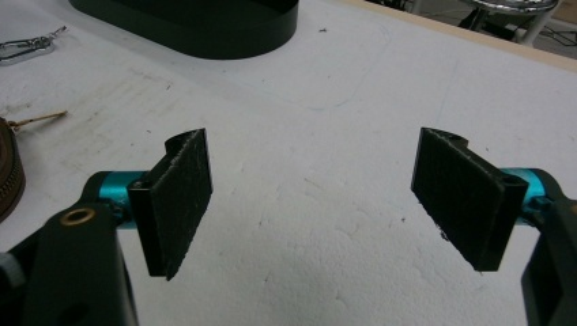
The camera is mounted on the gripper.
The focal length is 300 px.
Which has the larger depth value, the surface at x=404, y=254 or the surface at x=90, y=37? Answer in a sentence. Comparing the surface at x=90, y=37 and the surface at x=404, y=254, the more distant object is the surface at x=90, y=37.
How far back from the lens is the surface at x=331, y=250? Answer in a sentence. From the lens, the surface at x=331, y=250 is about 0.165 metres away.
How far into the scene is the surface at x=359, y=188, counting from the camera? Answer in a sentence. The camera sees the surface at x=359, y=188 at a depth of 0.193 metres.
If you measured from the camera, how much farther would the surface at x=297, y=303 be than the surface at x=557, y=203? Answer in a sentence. The depth offset of the surface at x=297, y=303 relative to the surface at x=557, y=203 is 0.076 metres.
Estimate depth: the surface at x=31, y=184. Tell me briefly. The surface at x=31, y=184 is at a depth of 0.185 metres.
